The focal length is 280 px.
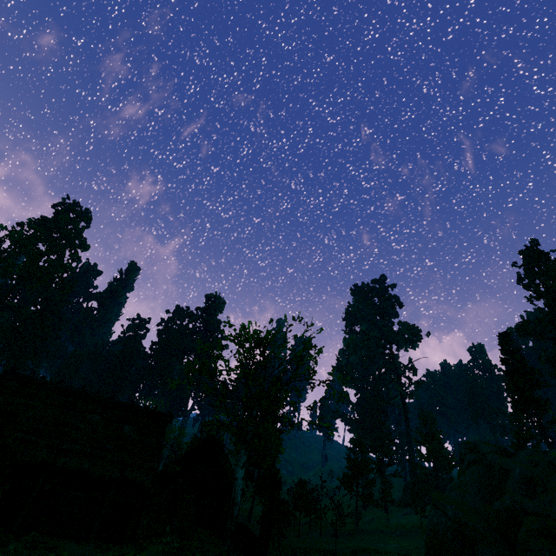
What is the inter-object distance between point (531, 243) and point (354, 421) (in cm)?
5902

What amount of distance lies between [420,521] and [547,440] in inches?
842

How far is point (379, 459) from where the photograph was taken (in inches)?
2431

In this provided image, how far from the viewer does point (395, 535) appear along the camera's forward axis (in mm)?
36062

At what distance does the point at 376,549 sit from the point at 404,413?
4842 cm

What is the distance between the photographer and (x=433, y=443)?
54125mm

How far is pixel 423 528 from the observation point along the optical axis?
37.0m

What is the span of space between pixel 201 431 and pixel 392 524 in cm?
3628

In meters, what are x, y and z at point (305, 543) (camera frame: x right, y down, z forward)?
(3.20, 31.00, 32.47)

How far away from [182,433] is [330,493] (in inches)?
1618

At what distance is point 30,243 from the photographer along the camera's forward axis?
64188 millimetres

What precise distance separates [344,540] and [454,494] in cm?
1534

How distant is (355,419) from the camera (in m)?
76.1

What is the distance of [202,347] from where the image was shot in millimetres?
21219

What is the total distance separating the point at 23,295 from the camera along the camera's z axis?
251 ft

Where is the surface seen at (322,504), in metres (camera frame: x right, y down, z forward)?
(10.52, 53.22, 65.38)

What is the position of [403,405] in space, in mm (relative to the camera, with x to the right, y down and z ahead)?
(31892, 32333, 70625)

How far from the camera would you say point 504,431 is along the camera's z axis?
70.4m
